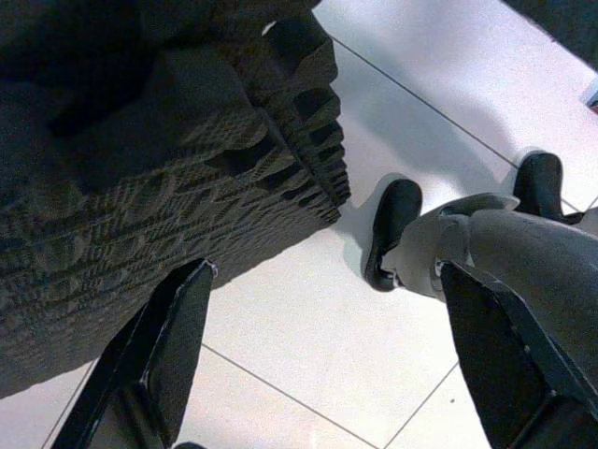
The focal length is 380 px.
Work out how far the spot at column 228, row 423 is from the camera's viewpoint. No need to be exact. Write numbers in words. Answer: seven hundred fifteen millimetres
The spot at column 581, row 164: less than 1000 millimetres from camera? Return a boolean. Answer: true
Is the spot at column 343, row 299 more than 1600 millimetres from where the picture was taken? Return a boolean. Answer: false
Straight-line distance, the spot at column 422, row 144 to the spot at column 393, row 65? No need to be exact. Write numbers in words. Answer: one hundred thirty-one millimetres
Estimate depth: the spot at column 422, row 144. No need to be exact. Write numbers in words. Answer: six hundred eleven millimetres
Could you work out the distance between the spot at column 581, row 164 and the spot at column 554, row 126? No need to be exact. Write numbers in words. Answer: seventy-seven millimetres
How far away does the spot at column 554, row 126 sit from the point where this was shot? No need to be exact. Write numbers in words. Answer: five hundred ninety-six millimetres
